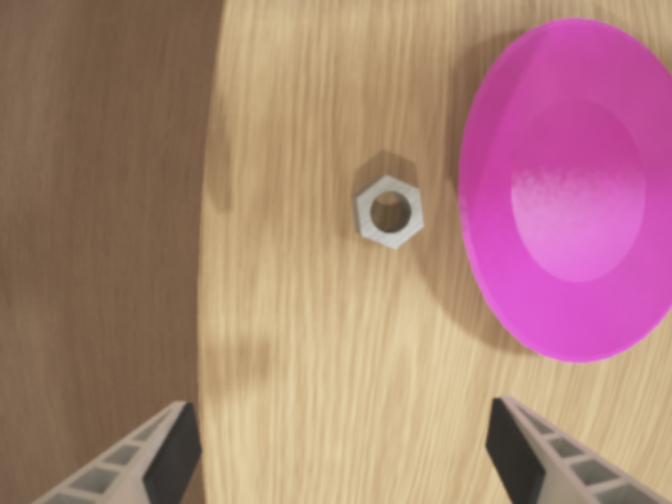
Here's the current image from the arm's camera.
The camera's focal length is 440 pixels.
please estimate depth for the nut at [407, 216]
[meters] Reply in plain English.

The nut at [407, 216] is at a depth of 0.176 meters.

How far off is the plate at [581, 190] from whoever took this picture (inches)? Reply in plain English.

From the viewpoint of this photo, the plate at [581, 190] is 7.5 inches away.

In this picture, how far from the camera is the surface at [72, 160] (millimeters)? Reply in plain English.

From the viewpoint of this photo, the surface at [72, 160] is 749 millimeters away.

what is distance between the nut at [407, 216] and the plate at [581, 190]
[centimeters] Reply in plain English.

The distance separating the nut at [407, 216] and the plate at [581, 190] is roughly 9.6 centimeters.

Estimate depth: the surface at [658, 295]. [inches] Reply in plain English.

Measured from the camera, the surface at [658, 295] is 7.6 inches away.

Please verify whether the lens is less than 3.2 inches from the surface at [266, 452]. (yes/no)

no

